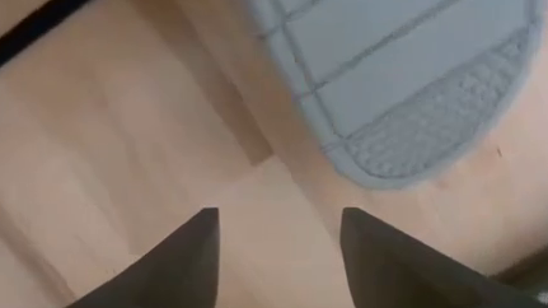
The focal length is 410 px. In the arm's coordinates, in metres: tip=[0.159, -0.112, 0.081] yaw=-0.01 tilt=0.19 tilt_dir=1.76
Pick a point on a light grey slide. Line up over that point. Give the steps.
Light grey slide: at (396, 3)
Where the gripper would land: (276, 156)
Error right in the picture ≈ 0.037 m
Error up in the picture ≈ 0.062 m
Picture right, in the arm's axes = (cos(yaw), sin(yaw)) = (cos(-0.01), sin(-0.01)) = (1.000, -0.010)
Picture up, in the arm's axes = (-sin(yaw), cos(yaw)) = (0.010, 1.000)
Move = error right * picture right + error up * picture up = 0.037 * (1.000, -0.010) + 0.062 * (0.010, 1.000) = (0.038, 0.062) m
Goal = tip + move = (0.159, -0.112) + (0.038, 0.062) = (0.197, -0.050) m
Distance to move = sqrt(0.038^2 + 0.062^2) = 0.073 m
Lined up before moving (within 0.02 m)? 0.073 >= 0.02, so no
